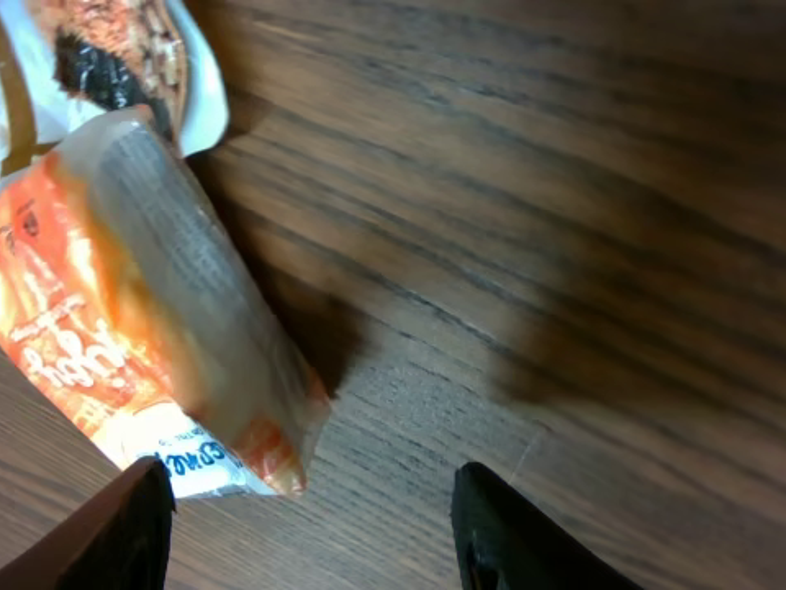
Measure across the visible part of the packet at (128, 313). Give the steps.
Real size ≈ 6.5 cm
Edge pixels: (28, 170), (253, 491)
Size in pixels = sqrt((253 - 28)^2 + (491 - 170)^2) = 392 px
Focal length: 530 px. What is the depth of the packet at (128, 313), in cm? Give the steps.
Distance = focal length * real size / size in pixels = 530 * 6.5 / 392 = 8.8 cm
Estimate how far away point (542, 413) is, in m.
0.104
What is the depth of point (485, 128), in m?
0.086
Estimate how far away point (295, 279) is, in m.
0.113
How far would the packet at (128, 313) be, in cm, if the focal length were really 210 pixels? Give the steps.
Distance = focal length * real size / size in pixels = 210 * 6.5 / 392 = 3.5 cm
